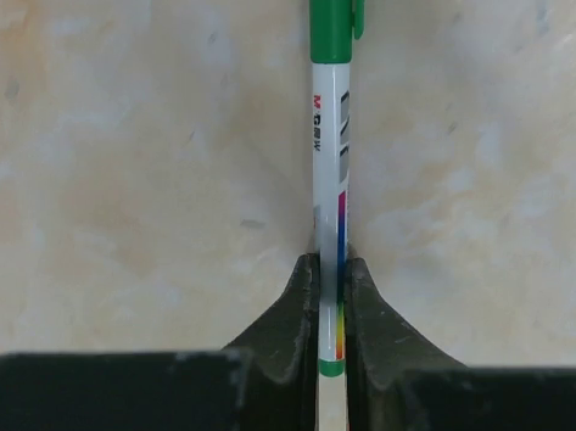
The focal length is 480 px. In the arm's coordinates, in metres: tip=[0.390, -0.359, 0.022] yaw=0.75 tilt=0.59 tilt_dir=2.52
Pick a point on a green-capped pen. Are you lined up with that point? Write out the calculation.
Green-capped pen: pixel (330, 161)
Spot straight below the gripper: (338, 266)
Offset right in the image: about -0.001 m
Offset up in the image: about 0.036 m
Image right, in the arm's axes = (cos(yaw), sin(yaw)) = (cos(0.75), sin(0.75)) = (0.732, 0.682)
Image up, in the arm's axes = (-sin(yaw), cos(yaw)) = (-0.682, 0.732)
Move = offset right * image right + offset up * image up = -0.001 * (0.732, 0.682) + 0.036 * (-0.682, 0.732) = (-0.025, 0.026) m
New position = tip + move = (0.390, -0.359) + (-0.025, 0.026) = (0.365, -0.333) m
Distance to move = sqrt((-0.025)^2 + 0.026^2) = 0.036 m
Lined up (within 0.02 m)? 0.036 >= 0.02, so no
